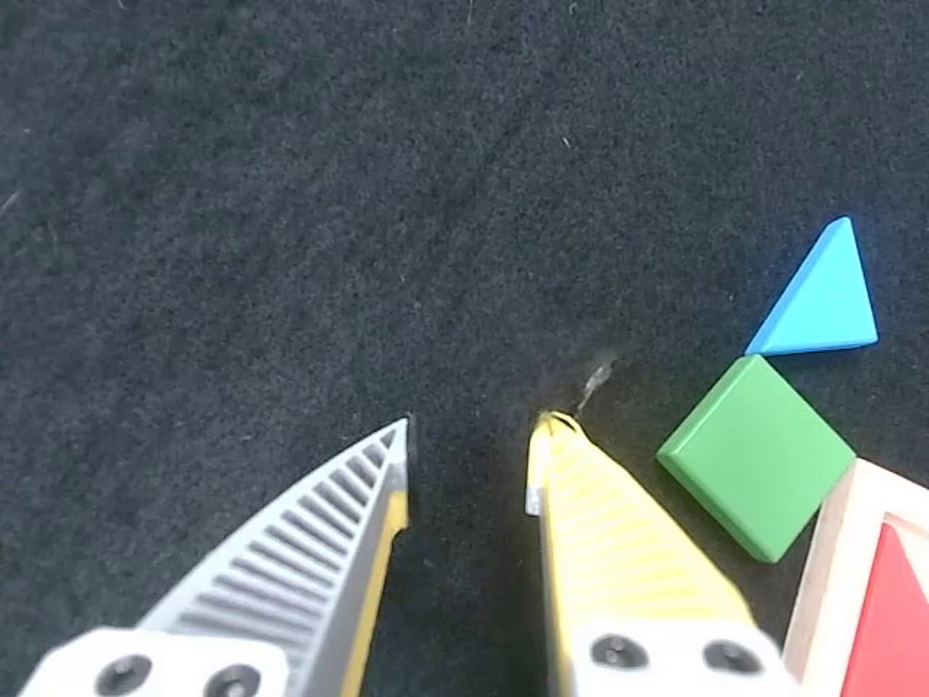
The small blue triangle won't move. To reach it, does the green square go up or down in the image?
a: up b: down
a
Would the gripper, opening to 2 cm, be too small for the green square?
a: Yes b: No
a
